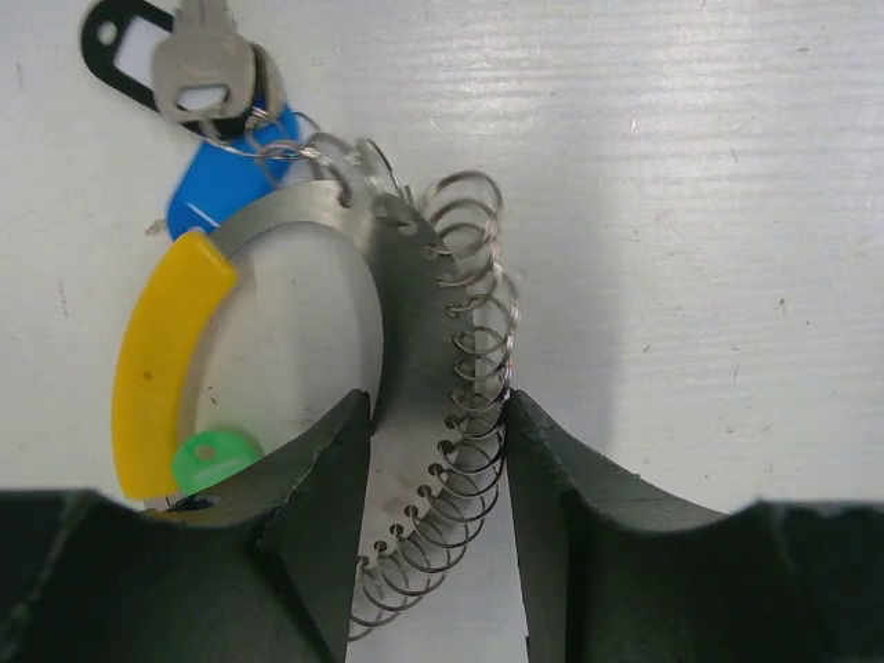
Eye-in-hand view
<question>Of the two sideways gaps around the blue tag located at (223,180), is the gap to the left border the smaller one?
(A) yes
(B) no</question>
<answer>(A)</answer>
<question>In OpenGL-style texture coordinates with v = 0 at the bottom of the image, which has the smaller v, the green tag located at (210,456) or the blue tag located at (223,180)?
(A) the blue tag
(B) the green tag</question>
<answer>(B)</answer>
